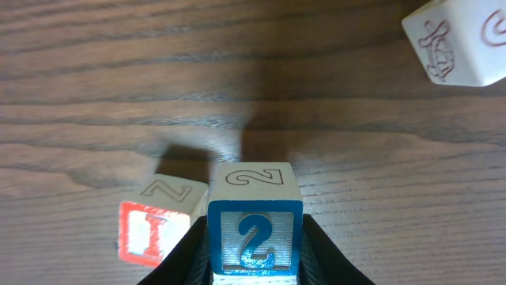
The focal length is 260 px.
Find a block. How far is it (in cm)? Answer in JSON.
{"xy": [255, 198], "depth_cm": 7.8}
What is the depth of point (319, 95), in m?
0.12
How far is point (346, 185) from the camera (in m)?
0.12
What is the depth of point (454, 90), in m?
0.11
